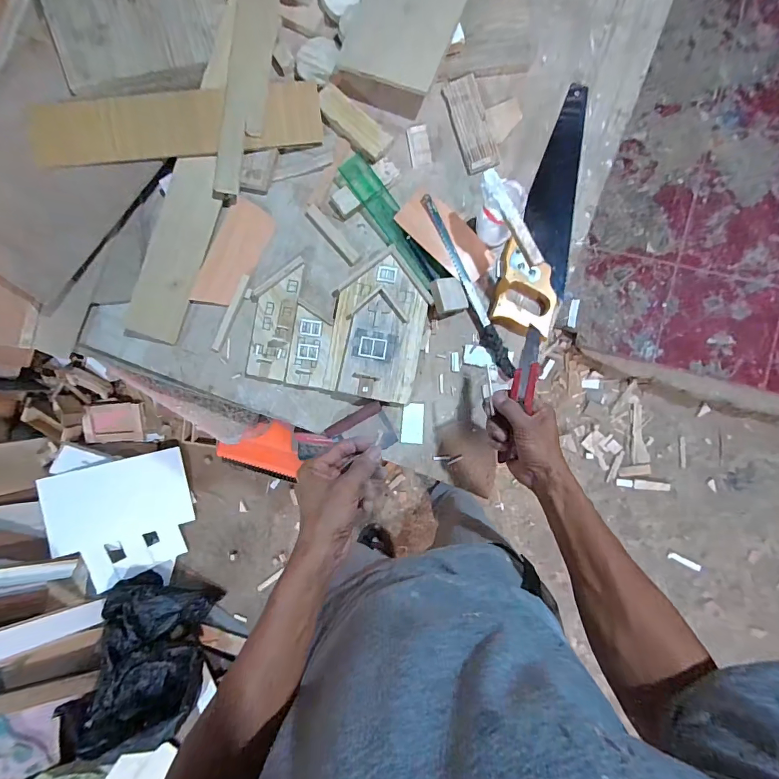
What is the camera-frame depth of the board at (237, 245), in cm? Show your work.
Edges: (257, 204), (210, 304)
Physical size parallel to the image plane ≈ 18.7 cm
Size in the image = √((257 − 210)² + (304 − 204)²) = 110 px
Focal length ≈ 400 px
Depth = focal length × physical size ÷ size in the image = 400 × 18.7 ÷ 110 = 68.0 cm
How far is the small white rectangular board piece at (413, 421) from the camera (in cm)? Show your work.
Edges: (414, 402), (411, 444)
Physical size parallel to the image plane ≈ 6.7 cm
Size in the image = √((414 − 411)² + (444 − 402)²) = 42 px
Depth = focal length × physical size ÷ size in the image = 400 × 6.7 ÷ 42 = 63.8 cm
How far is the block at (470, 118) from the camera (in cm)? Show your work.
Edges: (455, 78), (485, 171)
Physical size parallel to the image plane ≈ 15.7 cm
Size in the image = √((485 − 455)² + (171 − 78)²) = 98 px
Depth = focal length × physical size ÷ size in the image = 400 × 15.7 ÷ 98 = 64.1 cm
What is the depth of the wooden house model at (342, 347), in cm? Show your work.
Edges: (253, 326), (426, 326)
Physical size parallel to the image plane ≈ 27.7 cm
Size in the image = 426 − 253 = 173 px
Depth = focal length × physical size ÷ size in the image = 400 × 27.7 ÷ 173 = 64.0 cm
